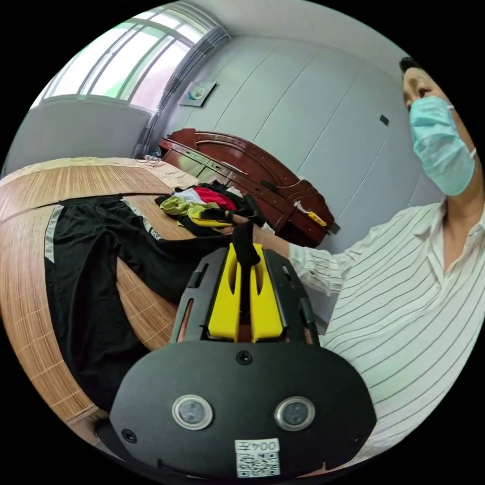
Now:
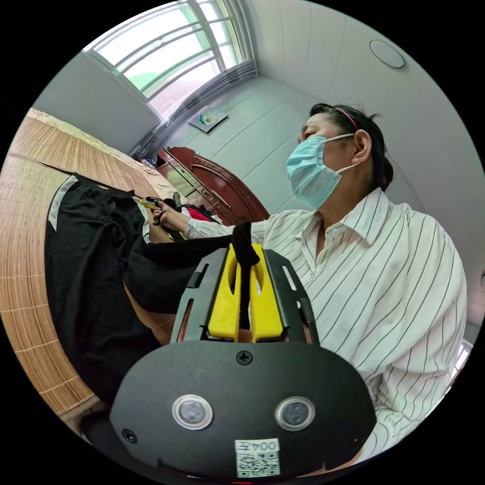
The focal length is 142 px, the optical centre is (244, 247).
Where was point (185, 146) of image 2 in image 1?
[184, 127]
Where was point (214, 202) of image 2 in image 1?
[227, 174]
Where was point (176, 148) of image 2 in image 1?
[176, 133]
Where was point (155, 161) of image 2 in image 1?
[160, 152]
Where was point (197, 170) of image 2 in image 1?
[204, 146]
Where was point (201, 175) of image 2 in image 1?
[209, 150]
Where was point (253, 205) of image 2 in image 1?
[271, 165]
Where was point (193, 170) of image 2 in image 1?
[199, 148]
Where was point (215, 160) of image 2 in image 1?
[219, 131]
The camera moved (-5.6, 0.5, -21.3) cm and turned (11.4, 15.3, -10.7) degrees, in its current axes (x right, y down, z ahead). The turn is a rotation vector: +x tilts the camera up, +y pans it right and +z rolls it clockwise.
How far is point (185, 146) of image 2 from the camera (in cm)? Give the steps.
Match in image 1: (184, 127)
Lens distortion: too large to triangulate
Depth ~ 192.3 cm
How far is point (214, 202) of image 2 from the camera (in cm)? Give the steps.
Match in image 1: (227, 174)
Lens distortion: too large to triangulate
Depth ~ 161.8 cm
